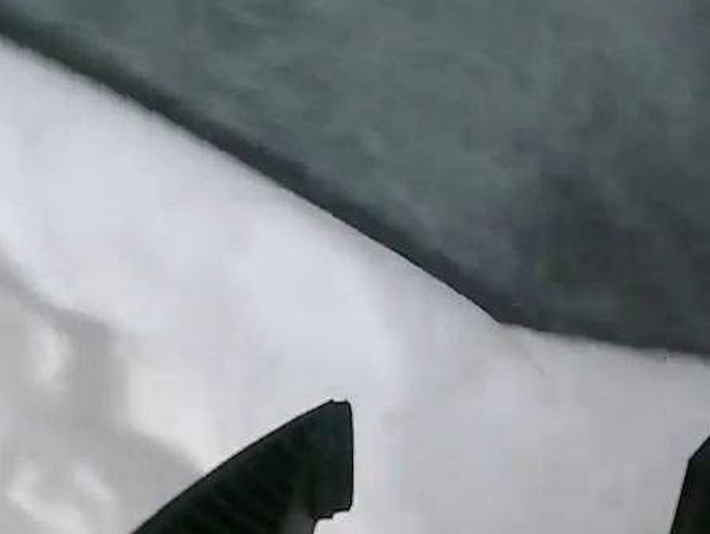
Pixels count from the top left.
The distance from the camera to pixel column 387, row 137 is 194mm.
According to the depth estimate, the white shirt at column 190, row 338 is 201mm from the camera.
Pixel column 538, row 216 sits 197mm from the camera.
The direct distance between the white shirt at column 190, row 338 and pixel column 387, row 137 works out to 77mm.
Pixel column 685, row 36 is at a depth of 190mm.
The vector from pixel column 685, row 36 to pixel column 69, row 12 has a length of 157mm.
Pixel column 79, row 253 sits 197mm from the camera.
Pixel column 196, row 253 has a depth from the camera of 198mm.
